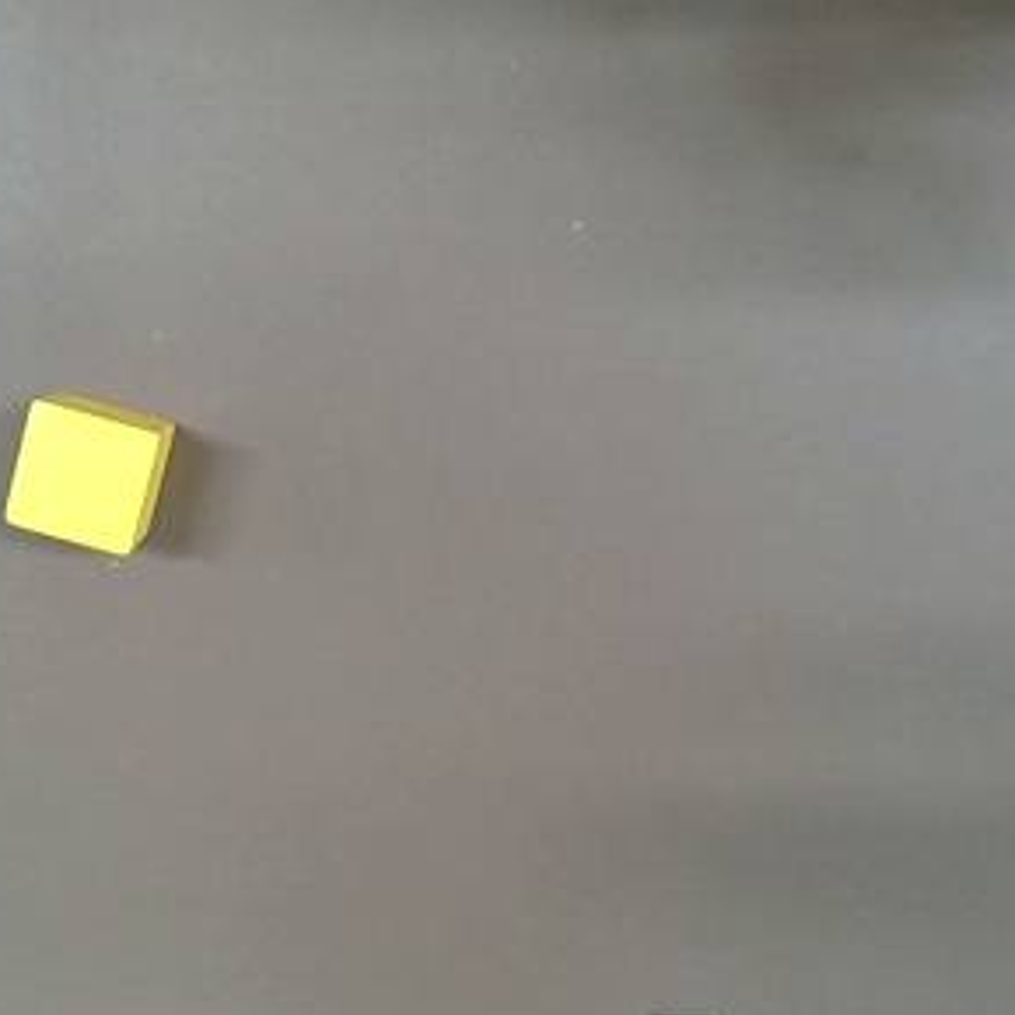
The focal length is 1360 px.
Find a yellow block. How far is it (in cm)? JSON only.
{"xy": [89, 463], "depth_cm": 51.1}
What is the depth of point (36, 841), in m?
0.591
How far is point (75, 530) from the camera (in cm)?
51.6
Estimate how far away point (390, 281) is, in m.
0.543
